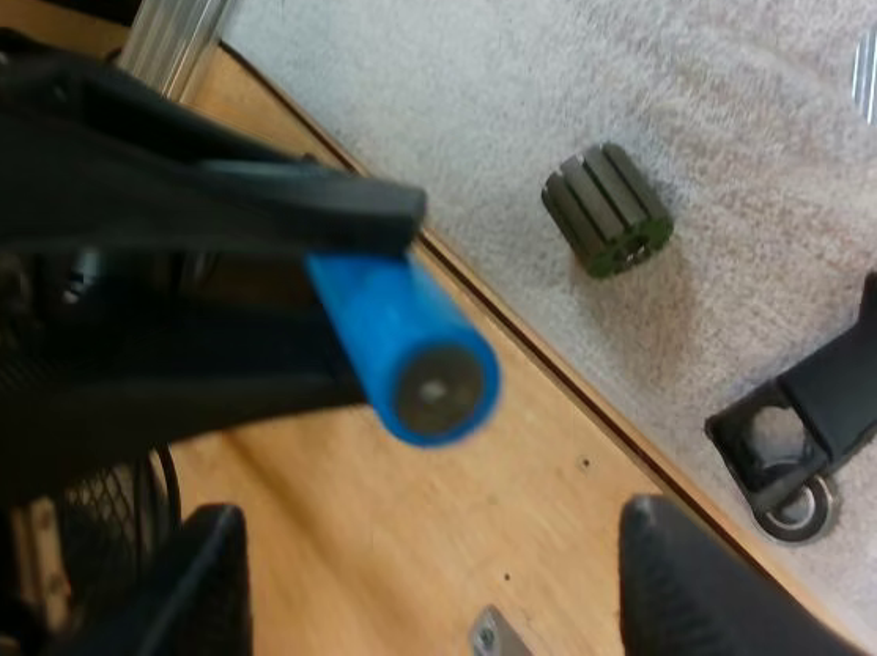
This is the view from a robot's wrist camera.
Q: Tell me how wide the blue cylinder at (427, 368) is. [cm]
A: 1.8 centimetres
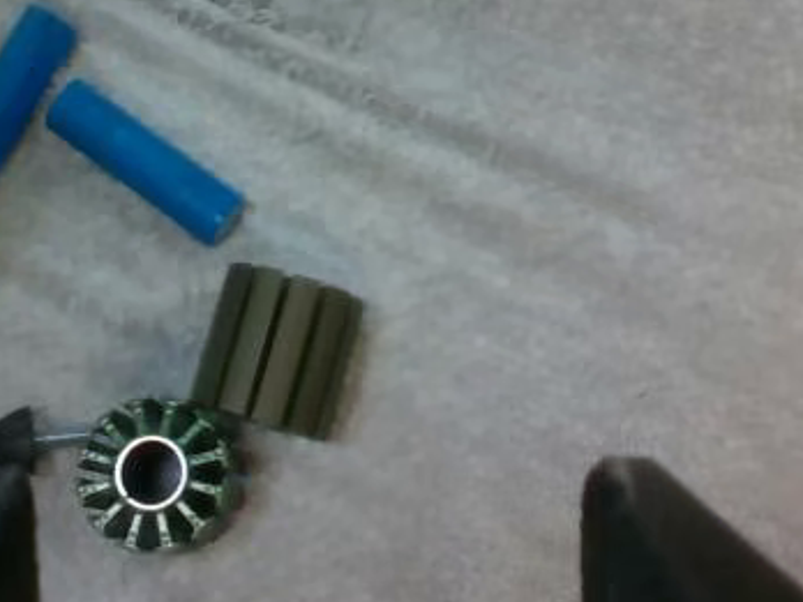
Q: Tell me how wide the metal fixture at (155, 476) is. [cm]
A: 4.2 centimetres
